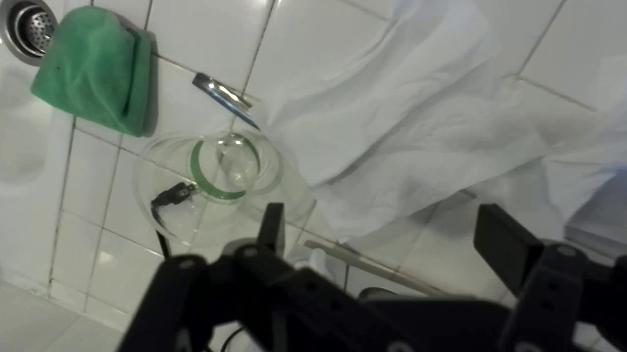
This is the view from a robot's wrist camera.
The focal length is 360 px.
how wide the green cloth is in mm? Tell me briefly.
=> It measures about 111 mm.
Estimate the distance that separates the metal handle at (209, 86) and the green cloth at (92, 78). [mm] Tell me briefly.
=> Estimated: 111 mm.
